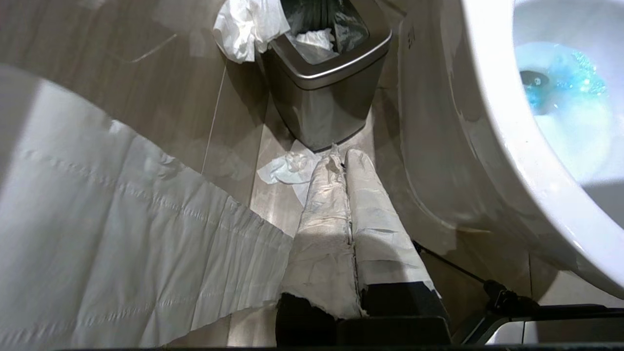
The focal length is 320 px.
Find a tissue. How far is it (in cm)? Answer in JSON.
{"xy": [250, 23], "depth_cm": 45.4}
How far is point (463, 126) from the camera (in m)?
0.35
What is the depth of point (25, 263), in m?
0.09
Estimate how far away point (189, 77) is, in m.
0.38
